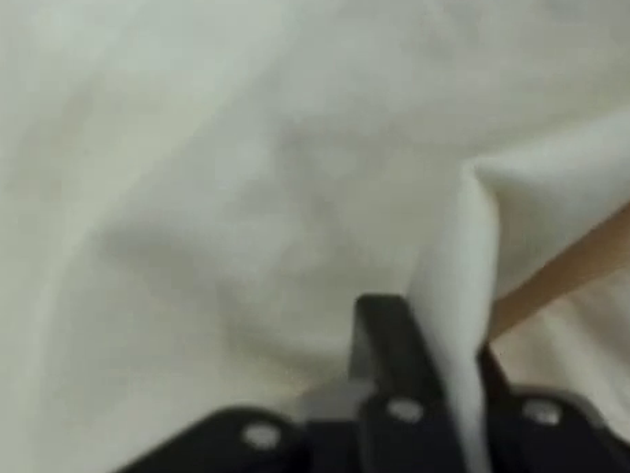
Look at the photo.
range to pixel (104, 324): 19.8 cm
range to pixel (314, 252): 19.6 cm
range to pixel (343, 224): 19.6 cm
